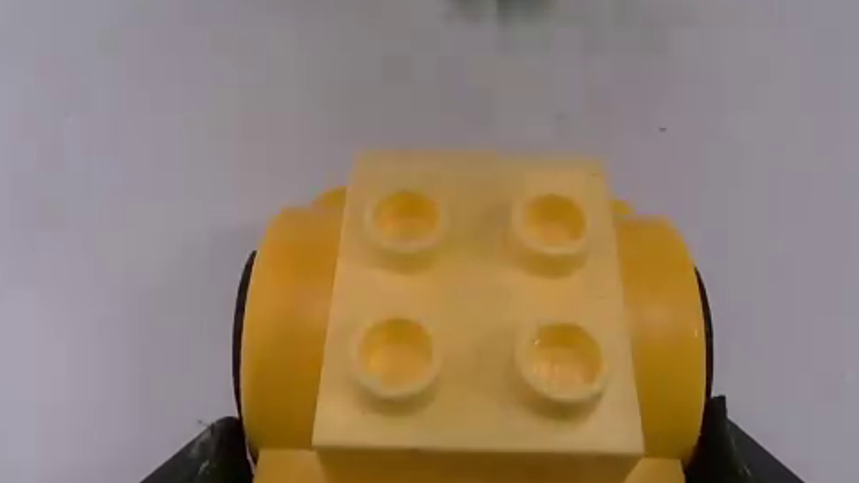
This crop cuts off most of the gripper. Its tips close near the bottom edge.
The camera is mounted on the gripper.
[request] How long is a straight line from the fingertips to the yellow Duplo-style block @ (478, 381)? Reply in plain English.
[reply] The straight-line distance between the gripper tips and the yellow Duplo-style block @ (478, 381) is 33 millimeters.
